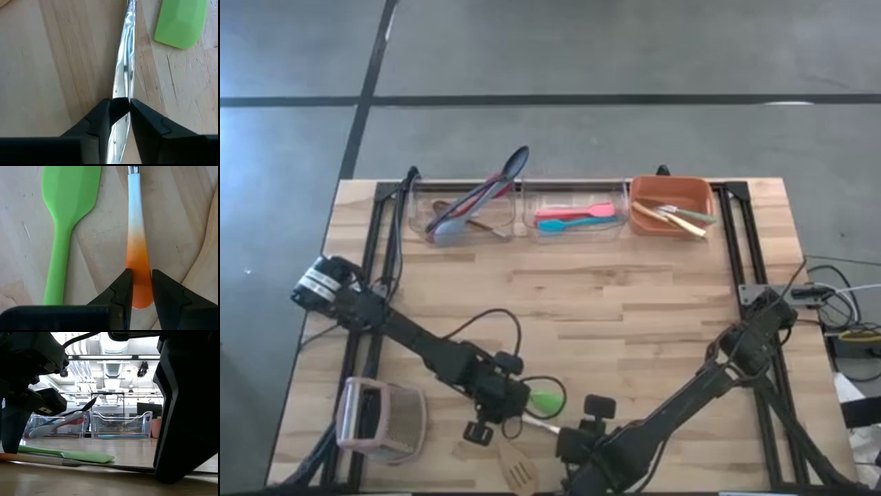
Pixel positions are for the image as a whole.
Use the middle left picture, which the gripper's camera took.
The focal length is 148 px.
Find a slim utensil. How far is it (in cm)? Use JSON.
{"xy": [136, 238], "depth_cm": 9.2}
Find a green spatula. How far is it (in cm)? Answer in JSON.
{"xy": [67, 220], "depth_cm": 8.8}
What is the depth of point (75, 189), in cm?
8.8
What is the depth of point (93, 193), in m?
0.089
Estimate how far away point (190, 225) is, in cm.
10.3
